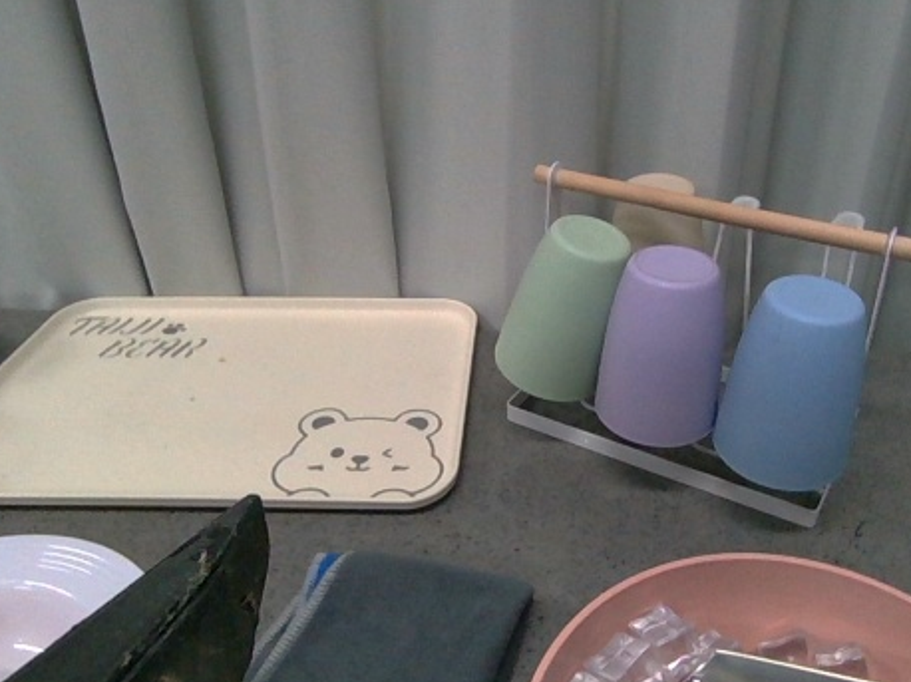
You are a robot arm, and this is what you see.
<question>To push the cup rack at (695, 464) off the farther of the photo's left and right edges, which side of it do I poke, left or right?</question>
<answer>Right.</answer>
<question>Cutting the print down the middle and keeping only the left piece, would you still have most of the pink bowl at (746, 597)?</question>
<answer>No.</answer>
